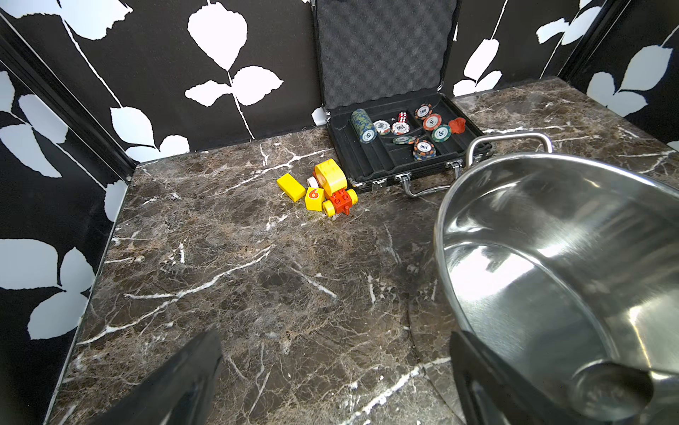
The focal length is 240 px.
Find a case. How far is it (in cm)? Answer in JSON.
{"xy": [383, 41], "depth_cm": 48.3}
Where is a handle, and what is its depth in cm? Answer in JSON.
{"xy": [522, 135], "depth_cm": 27.4}
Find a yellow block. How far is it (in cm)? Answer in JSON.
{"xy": [291, 186], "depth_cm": 45.9}
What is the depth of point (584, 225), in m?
0.285
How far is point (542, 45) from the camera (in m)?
0.620
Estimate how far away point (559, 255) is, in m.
0.318
